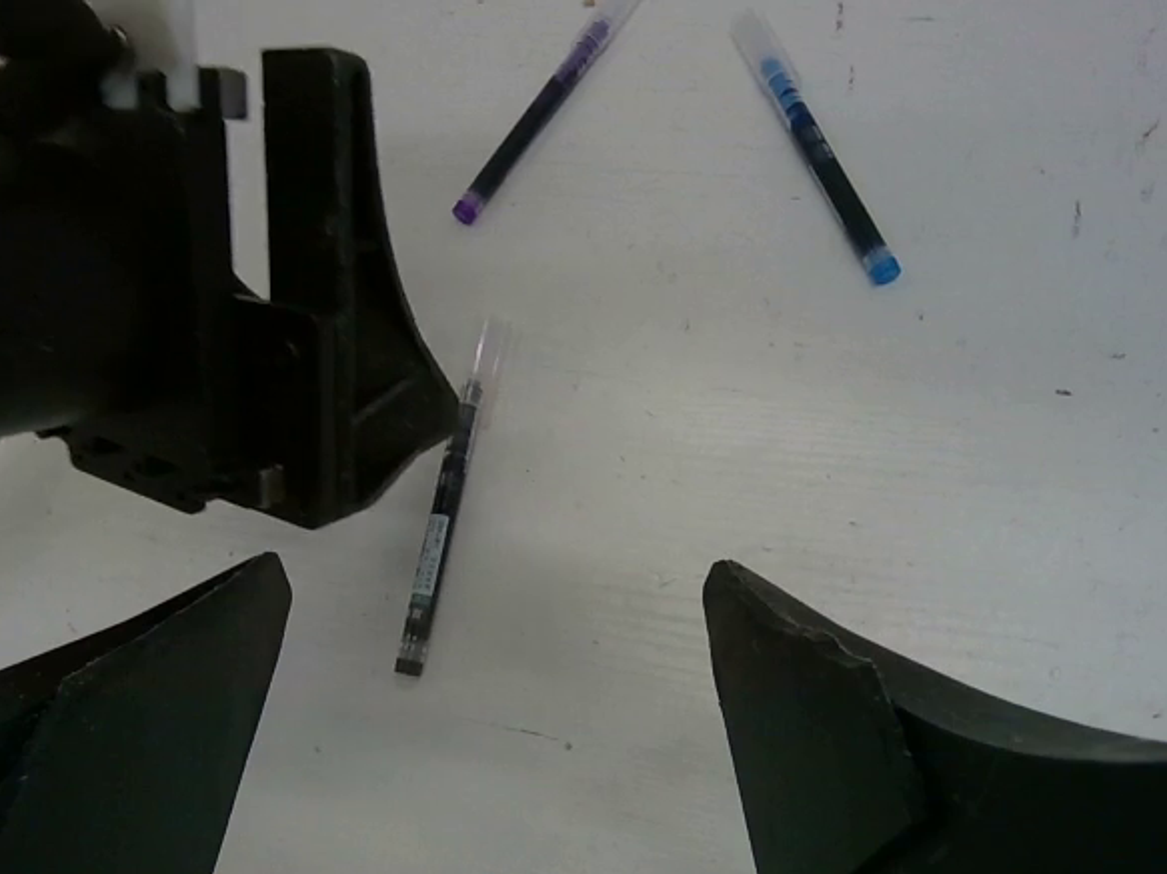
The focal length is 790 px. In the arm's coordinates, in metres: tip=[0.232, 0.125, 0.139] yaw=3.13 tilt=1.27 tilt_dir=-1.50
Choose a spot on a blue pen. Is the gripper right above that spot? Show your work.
Blue pen: at (759, 49)
Where the gripper would land: (601, 674)
Error right in the picture ≈ 0.076 m
Error up in the picture ≈ 0.259 m
Picture right, in the arm's axes = (cos(yaw), sin(yaw)) = (cos(3.13), sin(3.13)) = (-1.000, 0.012)
Picture up, in the arm's axes = (-sin(yaw), cos(yaw)) = (-0.012, -1.000)
Move = error right * picture right + error up * picture up = 0.076 * (-1.000, 0.012) + 0.259 * (-0.012, -1.000) = (-0.079, -0.258) m
Goal = tip + move = (0.232, 0.125) + (-0.079, -0.258) = (0.153, -0.133) m
Distance to move = sqrt((-0.079)^2 + (-0.258)^2) = 0.270 m
Lined up (within 0.02 m)? 0.270 >= 0.02, so no
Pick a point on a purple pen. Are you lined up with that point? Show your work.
Purple pen: at (595, 39)
Where the gripper would land: (601, 674)
Error right in the picture ≈ 0.007 m
Error up in the picture ≈ 0.278 m
Picture right, in the arm's axes = (cos(yaw), sin(yaw)) = (cos(3.13), sin(3.13)) = (-1.000, 0.012)
Picture up, in the arm's axes = (-sin(yaw), cos(yaw)) = (-0.012, -1.000)
Move = error right * picture right + error up * picture up = 0.007 * (-1.000, 0.012) + 0.278 * (-0.012, -1.000) = (-0.010, -0.278) m
Goal = tip + move = (0.232, 0.125) + (-0.010, -0.278) = (0.222, -0.153) m
Distance to move = sqrt((-0.010)^2 + (-0.278)^2) = 0.278 m
Lined up (within 0.02 m)? 0.278 >= 0.02, so no
